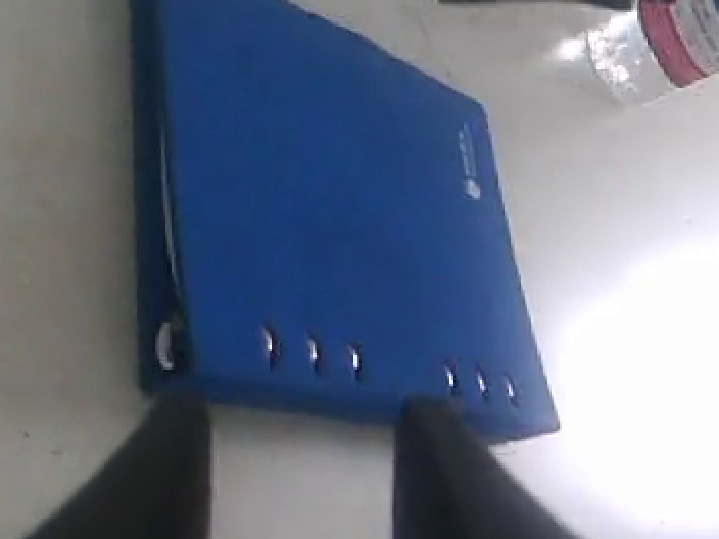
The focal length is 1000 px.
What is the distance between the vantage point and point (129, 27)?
32.1 cm

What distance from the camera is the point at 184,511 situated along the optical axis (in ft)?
0.31

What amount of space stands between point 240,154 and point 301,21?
0.244 feet

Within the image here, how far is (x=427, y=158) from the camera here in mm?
382

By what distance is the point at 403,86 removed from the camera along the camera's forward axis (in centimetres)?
38.8

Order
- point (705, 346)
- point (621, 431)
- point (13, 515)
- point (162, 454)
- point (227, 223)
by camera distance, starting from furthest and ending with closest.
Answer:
1. point (705, 346)
2. point (621, 431)
3. point (227, 223)
4. point (13, 515)
5. point (162, 454)

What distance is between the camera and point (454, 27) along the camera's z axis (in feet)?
1.59

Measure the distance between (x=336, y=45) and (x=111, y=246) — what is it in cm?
12.4

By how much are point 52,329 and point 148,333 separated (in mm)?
27

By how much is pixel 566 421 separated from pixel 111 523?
0.37 m

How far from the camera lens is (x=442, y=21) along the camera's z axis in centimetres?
47.6

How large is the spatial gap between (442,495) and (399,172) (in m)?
0.28

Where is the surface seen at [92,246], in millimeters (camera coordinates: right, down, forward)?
(-75, -7, 281)

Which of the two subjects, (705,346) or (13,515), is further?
(705,346)

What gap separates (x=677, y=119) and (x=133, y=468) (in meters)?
0.63

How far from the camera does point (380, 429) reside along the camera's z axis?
0.34 meters

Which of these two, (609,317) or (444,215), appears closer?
(444,215)

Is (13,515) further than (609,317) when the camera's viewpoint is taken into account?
No

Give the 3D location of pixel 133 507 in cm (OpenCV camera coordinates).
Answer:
(-1.9, 2.1, 8.7)

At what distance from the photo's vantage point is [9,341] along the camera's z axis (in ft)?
0.82

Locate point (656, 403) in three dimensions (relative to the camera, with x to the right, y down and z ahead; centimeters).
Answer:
(14.6, 6.6, 50.4)

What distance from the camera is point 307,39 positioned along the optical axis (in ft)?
1.15

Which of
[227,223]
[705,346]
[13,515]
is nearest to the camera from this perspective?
[13,515]
